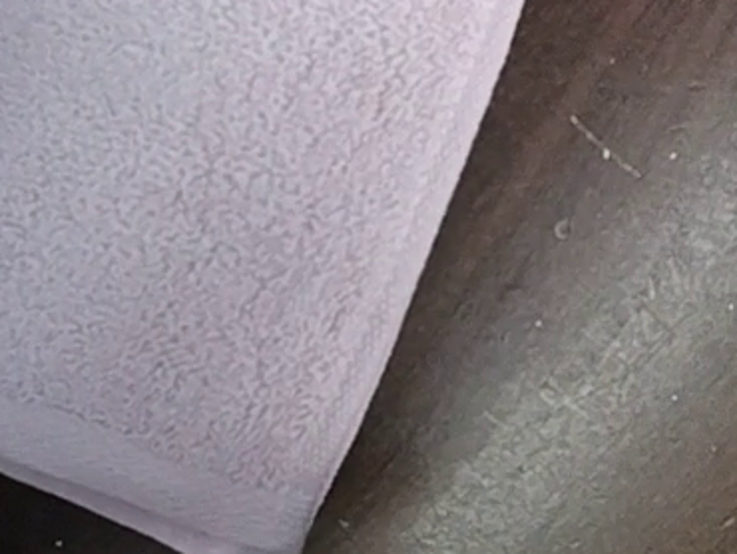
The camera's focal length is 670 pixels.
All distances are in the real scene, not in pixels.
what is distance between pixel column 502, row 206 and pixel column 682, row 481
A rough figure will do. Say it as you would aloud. Seven centimetres.
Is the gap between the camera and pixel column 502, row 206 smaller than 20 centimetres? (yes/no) Yes.
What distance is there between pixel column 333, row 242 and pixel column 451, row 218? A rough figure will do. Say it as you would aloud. Two centimetres.
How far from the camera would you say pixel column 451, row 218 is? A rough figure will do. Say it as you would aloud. Twelve centimetres.
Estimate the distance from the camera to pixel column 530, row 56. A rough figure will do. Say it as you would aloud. Twelve centimetres.
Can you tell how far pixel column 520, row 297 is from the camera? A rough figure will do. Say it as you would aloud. Thirteen centimetres.
